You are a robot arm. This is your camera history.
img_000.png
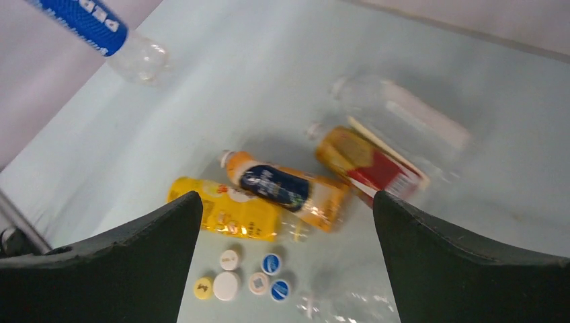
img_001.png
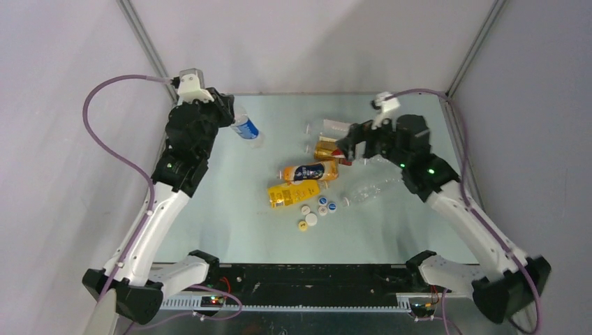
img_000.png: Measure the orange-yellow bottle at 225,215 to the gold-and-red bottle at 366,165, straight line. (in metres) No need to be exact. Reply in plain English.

Close to 0.21 meters.

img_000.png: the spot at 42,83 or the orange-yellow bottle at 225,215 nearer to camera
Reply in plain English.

The orange-yellow bottle at 225,215, I think.

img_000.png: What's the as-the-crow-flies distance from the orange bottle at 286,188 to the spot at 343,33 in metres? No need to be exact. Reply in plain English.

I get 0.35 meters.

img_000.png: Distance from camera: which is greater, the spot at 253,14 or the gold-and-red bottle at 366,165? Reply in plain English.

The spot at 253,14 is more distant.

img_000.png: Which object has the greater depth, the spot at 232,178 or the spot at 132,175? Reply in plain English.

That would be the spot at 132,175.

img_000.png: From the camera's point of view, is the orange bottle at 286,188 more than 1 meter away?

no

